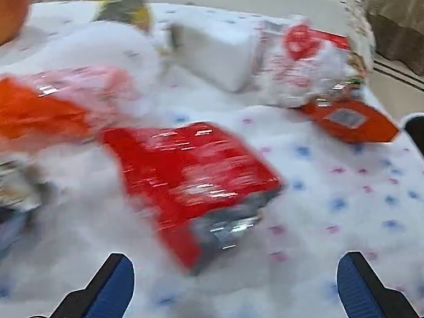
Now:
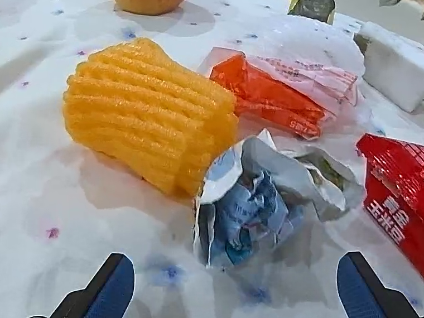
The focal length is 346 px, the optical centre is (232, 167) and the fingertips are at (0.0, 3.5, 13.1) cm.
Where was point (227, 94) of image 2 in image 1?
out of view
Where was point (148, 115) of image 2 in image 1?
out of view
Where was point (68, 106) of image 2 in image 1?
out of view
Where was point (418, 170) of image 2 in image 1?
[146, 155]
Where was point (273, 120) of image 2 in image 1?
[48, 130]
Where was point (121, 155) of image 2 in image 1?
out of view
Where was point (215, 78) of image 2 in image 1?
out of view
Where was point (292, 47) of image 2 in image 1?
[71, 55]
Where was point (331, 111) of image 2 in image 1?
[97, 110]
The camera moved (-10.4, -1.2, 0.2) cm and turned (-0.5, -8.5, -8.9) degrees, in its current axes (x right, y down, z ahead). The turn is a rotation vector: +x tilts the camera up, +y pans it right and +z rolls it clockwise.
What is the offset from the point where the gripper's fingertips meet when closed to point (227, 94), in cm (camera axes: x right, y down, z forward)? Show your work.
In image 1: out of view, so can't triangulate
Depth ≈ 15.1 cm
Right of the camera = (x - centre x) × depth / focal length = (227 - 232) × 15.1 / 346 = -0.2 cm
Down from the camera = (y - centre y) × depth / focal length = (94 - 167) × 15.1 / 346 = -3.2 cm
From the fingertips = (right, down, depth) - fingertips = (-0.2, -3.2, 15.1) - (0.0, 3.5, 13.1) = (-0.2, -6.7, 2.0) cm
Would closing now pinch that exact spot? no
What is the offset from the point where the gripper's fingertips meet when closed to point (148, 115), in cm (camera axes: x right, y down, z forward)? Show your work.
In image 1: out of view, so can't triangulate
Depth ≈ 13.3 cm
Right of the camera = (x - centre x) × depth / focal length = (148 - 232) × 13.3 / 346 = -3.2 cm
Down from the camera = (y - centre y) × depth / focal length = (115 - 167) × 13.3 / 346 = -2.0 cm
From the fingertips = (right, down, depth) - fingertips = (-3.2, -2.0, 13.3) - (0.0, 3.5, 13.1) = (-3.2, -5.5, 0.2) cm
Would closing now pinch that exact spot? no
